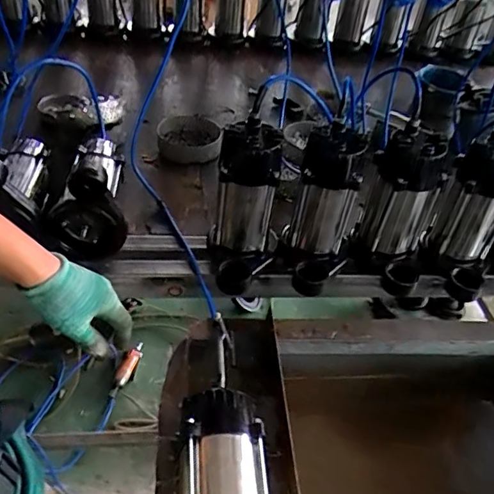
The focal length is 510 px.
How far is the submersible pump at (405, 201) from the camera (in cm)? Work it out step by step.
Opposite edges: (432, 134), (389, 294)
Physical size ≈ 26.8 cm
Size in pixels = √((432 − 389)² + (294 − 134)²) = 166 px
Distance = focal length × physical size ÷ size in pixels = 510 × 26.8 ÷ 166 = 82.3 cm
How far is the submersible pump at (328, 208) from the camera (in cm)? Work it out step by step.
Opposite edges: (338, 120), (303, 295)
Physical size ≈ 27.7 cm
Size in pixels = √((338 − 303)² + (295 − 120)²) = 178 px
Distance = focal length × physical size ÷ size in pixels = 510 × 27.7 ÷ 178 = 79.4 cm
